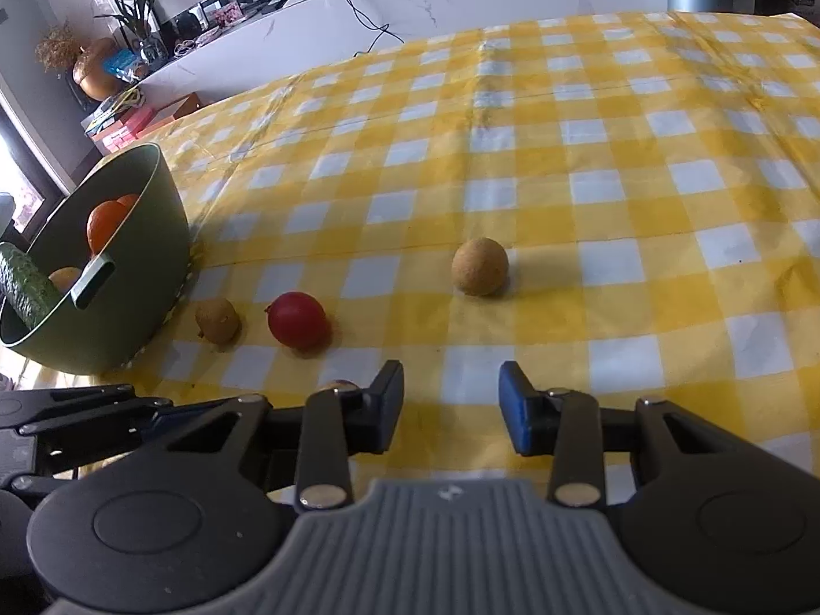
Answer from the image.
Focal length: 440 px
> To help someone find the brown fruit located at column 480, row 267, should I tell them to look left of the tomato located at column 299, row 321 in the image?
No
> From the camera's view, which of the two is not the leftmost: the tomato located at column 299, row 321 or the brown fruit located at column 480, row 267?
The brown fruit
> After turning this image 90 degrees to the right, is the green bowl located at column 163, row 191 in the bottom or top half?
Top
